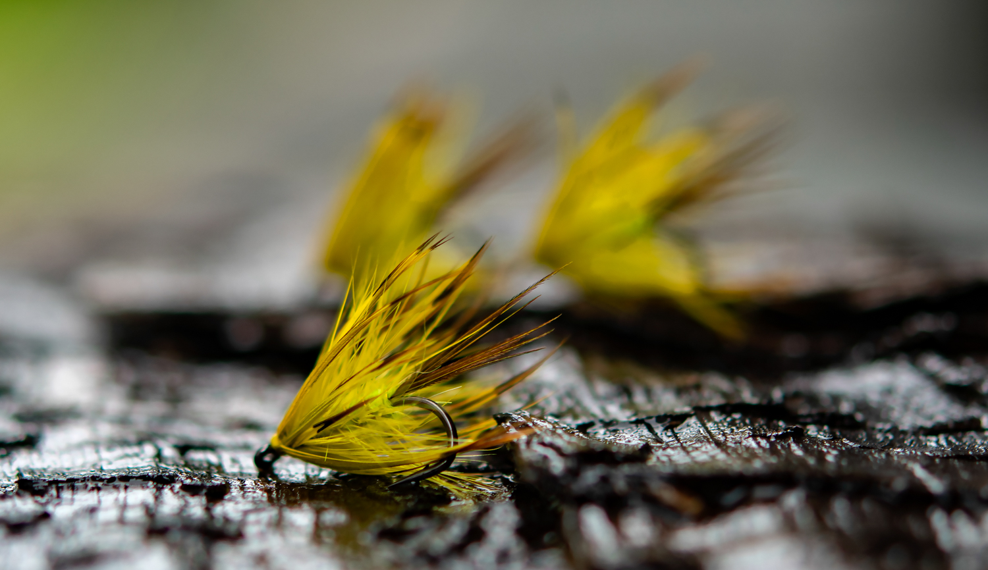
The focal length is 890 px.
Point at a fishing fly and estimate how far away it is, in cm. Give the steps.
Position in the image: (403, 378)
Edge pixels: (261, 470), (545, 278)
Size in pixels = √((545 - 261)² + (470 - 278)²) = 343 px
True size ≈ 2.2 cm
Distance from the camera = focal length · true size / size in pixels = 890 · 2.2 / 343 = 5.7 cm
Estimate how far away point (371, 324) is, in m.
0.057
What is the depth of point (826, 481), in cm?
5.2
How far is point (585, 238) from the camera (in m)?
0.075
